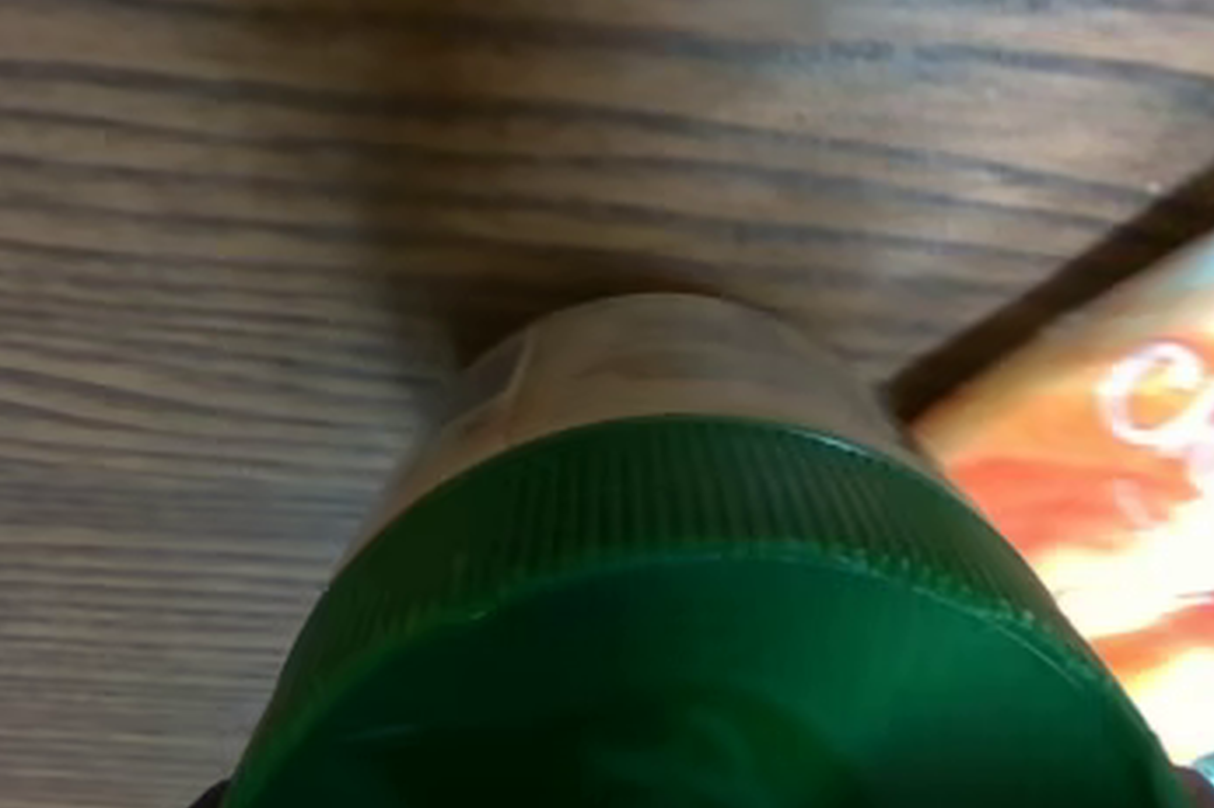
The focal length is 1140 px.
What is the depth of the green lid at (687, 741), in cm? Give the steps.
Actual size ≈ 5.8 cm
Endpoints: (253, 741), (1152, 741)
Apparent size = 1152 − 253 = 899 px
Distance from the camera = focal length × actual size / apparent size = 1140 × 5.8 / 899 = 7.4 cm
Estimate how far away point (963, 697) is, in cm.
7.3
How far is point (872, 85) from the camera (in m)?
0.140
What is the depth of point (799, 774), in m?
0.074
